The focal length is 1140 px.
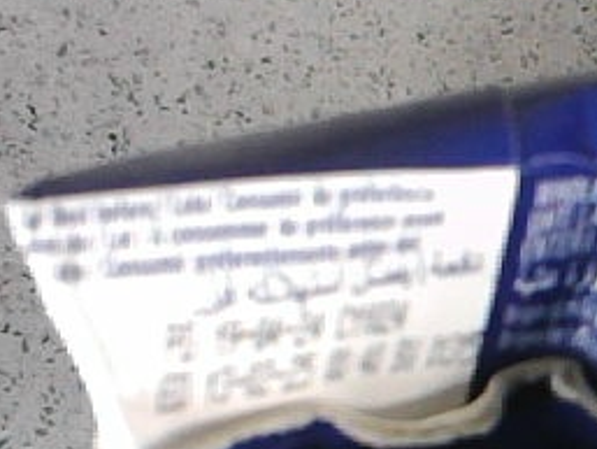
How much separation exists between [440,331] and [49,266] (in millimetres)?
28

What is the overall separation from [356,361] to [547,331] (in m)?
0.015

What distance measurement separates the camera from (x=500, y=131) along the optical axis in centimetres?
7.6

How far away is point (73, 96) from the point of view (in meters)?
0.303

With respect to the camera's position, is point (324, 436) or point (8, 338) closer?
point (324, 436)

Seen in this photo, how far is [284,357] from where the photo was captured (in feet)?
0.265

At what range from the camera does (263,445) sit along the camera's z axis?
0.272 feet

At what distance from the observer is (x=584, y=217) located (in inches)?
3.13

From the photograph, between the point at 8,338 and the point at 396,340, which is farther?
the point at 8,338

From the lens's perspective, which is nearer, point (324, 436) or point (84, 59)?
point (324, 436)

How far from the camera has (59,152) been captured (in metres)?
0.300

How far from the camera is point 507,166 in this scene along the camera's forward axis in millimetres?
76

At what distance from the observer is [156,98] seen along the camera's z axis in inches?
12.02

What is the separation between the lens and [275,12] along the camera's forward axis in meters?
0.313

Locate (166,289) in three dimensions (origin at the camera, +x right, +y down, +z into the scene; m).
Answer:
(-0.008, 0.004, 0.076)

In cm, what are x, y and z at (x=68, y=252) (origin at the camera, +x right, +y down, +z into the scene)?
(-1.4, 0.2, 7.3)

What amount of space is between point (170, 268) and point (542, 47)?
262 millimetres

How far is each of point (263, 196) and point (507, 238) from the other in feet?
0.059

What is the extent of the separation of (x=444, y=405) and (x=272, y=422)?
0.014m

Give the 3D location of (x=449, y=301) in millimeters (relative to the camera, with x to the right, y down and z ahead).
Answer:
(11, 6, 81)

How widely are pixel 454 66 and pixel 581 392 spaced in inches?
9.34
